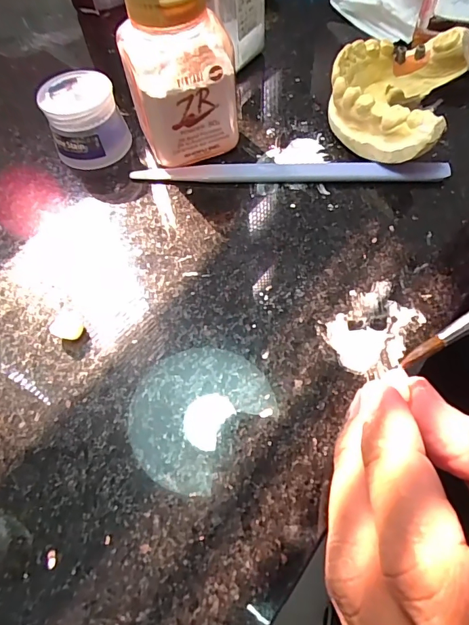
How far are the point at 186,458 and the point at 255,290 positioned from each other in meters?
0.065

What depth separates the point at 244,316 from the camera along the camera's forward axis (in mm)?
150

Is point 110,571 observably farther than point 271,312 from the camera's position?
No

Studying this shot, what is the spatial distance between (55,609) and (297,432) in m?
0.081

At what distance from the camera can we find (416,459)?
0.093 meters

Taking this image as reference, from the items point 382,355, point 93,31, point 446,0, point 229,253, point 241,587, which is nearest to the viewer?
point 241,587

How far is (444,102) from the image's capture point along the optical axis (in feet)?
0.675

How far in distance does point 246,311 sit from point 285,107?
0.125m

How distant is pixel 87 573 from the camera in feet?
0.366

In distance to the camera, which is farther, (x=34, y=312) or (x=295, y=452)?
(x=34, y=312)

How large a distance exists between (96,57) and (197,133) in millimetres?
185

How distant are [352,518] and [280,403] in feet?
0.140

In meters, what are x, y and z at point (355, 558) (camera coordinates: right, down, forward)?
(0.027, 0.055, 0.092)

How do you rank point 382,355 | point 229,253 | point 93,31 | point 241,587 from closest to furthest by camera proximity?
1. point 241,587
2. point 382,355
3. point 229,253
4. point 93,31

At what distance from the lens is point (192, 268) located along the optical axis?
0.163 m

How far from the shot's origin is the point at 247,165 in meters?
0.185

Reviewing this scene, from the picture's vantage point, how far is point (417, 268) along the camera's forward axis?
157 millimetres

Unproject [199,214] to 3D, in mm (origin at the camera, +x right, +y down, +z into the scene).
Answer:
(-15, -42, 178)

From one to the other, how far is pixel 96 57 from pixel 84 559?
1.061 ft

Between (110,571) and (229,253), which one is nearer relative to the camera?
(110,571)

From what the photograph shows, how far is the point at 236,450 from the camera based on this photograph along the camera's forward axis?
126 millimetres

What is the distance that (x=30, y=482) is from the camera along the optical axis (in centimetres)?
12.4

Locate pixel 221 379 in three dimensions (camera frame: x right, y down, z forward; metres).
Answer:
(-0.004, 0.023, 0.139)
